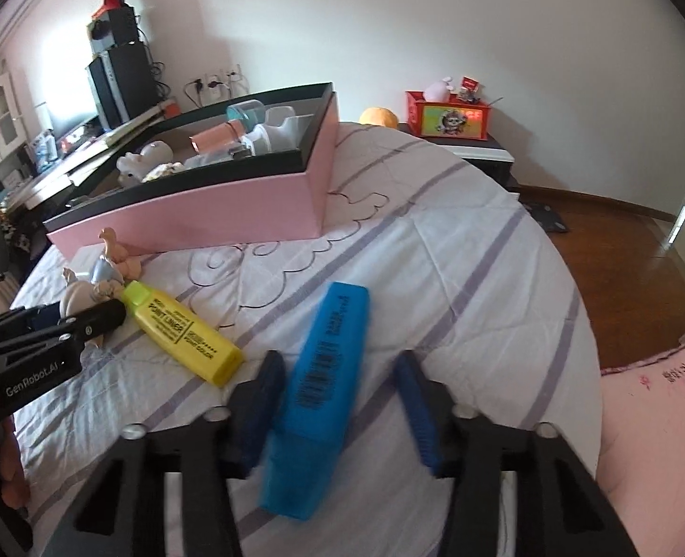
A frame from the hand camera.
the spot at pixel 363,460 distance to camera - 3.6 in
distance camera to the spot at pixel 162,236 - 7.2 in
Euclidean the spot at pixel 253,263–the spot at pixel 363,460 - 5.0 in
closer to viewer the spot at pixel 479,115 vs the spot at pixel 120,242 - the spot at pixel 120,242
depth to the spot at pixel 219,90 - 41.9 in
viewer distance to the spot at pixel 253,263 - 6.7 in
